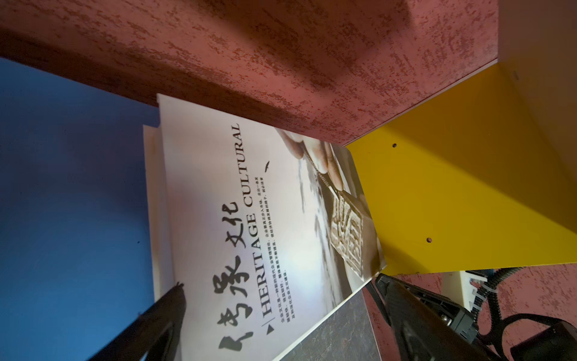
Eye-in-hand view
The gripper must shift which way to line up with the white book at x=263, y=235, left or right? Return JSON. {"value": "left"}
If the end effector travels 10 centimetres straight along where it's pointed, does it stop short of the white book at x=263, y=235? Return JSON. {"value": false}
